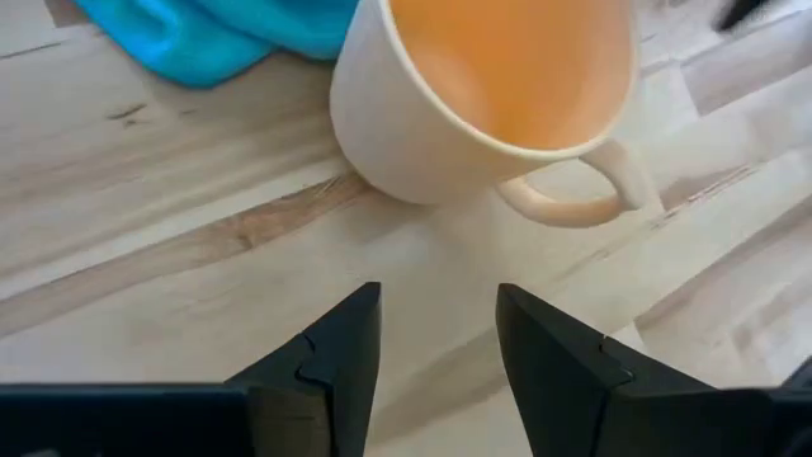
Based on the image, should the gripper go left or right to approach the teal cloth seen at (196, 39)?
Left.
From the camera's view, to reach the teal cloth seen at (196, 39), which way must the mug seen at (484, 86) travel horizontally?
Left.
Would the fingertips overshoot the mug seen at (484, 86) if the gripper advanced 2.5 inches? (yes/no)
No.
